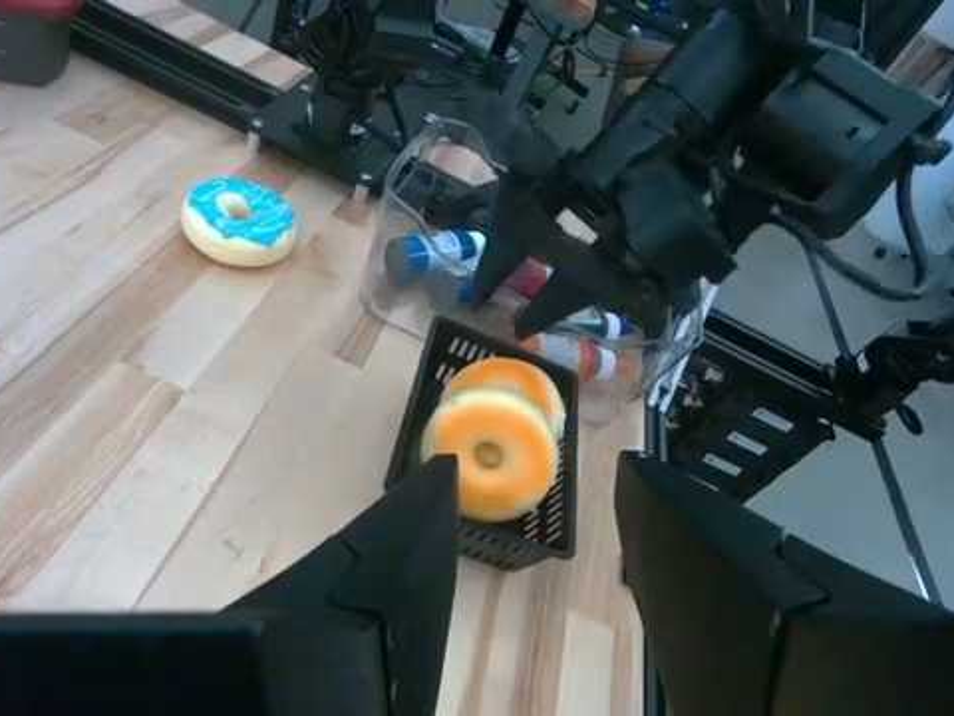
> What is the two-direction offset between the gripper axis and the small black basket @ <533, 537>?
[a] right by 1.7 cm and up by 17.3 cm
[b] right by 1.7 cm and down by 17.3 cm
b
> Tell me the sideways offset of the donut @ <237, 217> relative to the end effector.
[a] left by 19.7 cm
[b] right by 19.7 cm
a
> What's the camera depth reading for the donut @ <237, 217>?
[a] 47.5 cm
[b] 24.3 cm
a
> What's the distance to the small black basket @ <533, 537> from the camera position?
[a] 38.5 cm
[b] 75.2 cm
a
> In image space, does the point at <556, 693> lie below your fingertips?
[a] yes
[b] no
a
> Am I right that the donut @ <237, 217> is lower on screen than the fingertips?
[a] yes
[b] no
b
